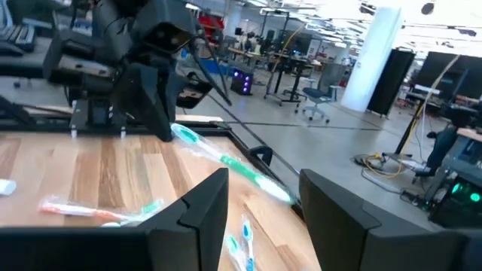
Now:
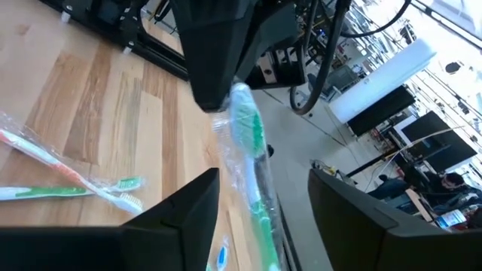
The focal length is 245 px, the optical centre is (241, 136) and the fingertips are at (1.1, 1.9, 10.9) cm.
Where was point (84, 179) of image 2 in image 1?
[117, 214]
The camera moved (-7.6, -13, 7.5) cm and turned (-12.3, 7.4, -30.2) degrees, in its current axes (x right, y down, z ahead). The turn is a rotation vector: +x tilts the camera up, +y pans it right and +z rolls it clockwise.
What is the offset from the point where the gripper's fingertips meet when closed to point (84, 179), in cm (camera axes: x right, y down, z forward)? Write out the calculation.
Same point in image 1: (117, 214)
Lens distortion: small
Without the rotation = (117, 214) rotated by (12.3, -7.4, 30.2) degrees = (67, 80)
Shift in y = 80 - 179 = -99 px
Pixels from centre = 80 - 136 = -56 px
Depth = (focal length * move down - pixels from centre * move ahead) / shift = (245 * (-13) - (-56) * 7.5) / (-99) = (-3185 - (-420)) / (-99) = -2765 / (-99) = 27.9 cm
Right of the camera ~ -18.0 cm
Down from the camera ~ 5.0 cm
Offset = (right, down, depth) - fingertips = (-18.0, 5.0, 27.9) - (1.1, 1.9, 10.9) = (-19.1, 3.1, 17.0) cm
Would the fingertips close on that exact spot? no
